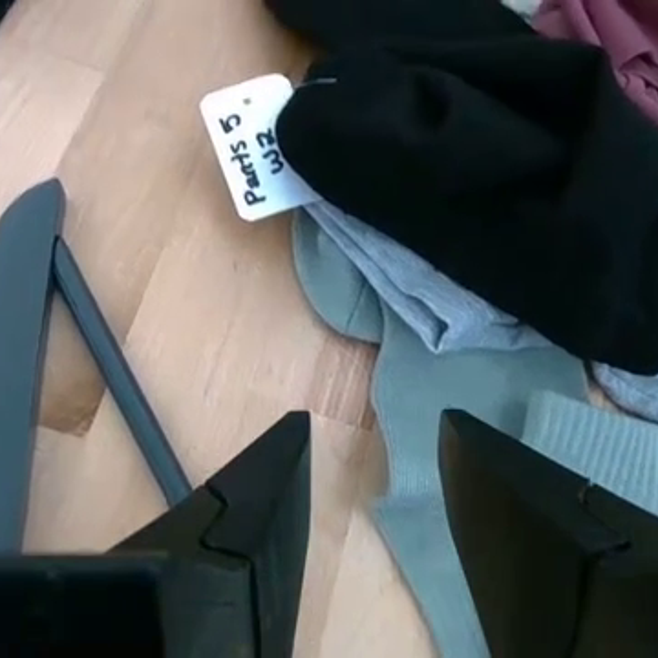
Q: Which half of the photo would a careless crop have to discard to lose the part of the light grey cloth at <461, 382>, right or left?
A: right
Q: Which vertical edge of the picture, left or right, is nearest to the light grey cloth at <461, 382>?
A: right
